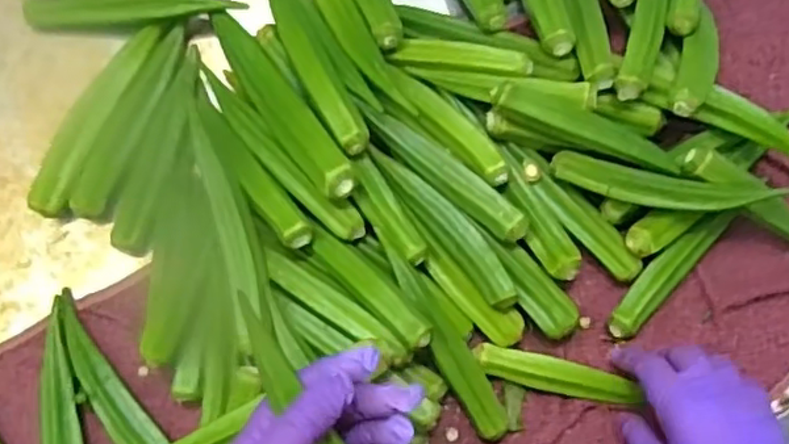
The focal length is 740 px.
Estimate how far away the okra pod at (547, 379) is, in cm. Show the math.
Edge pixels: (477, 360), (640, 393)
Actual size ≈ 10.2 cm
Apparent size = √((640 - 477)² + (393 - 360)²) = 166 px
Depth = focal length · actual size / apparent size = 740 · 10.2 / 166 = 45.5 cm
